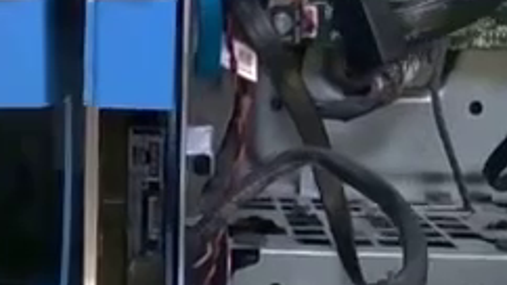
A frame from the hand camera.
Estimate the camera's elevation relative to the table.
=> about 34.5 cm
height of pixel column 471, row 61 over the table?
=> about 0.0 cm
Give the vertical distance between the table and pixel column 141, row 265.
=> about 14.7 cm
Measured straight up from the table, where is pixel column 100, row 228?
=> about 14.6 cm
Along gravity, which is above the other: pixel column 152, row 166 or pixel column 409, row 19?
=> pixel column 152, row 166
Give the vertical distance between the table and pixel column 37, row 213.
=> about 1.9 cm
